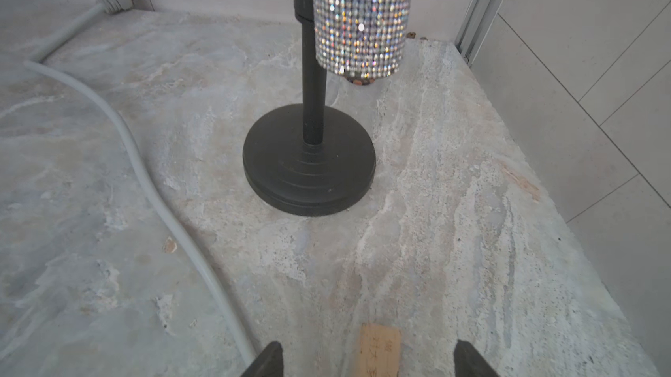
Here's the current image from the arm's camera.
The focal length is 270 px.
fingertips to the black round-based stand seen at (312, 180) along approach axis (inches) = 5.2
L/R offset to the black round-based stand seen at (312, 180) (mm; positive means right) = -47
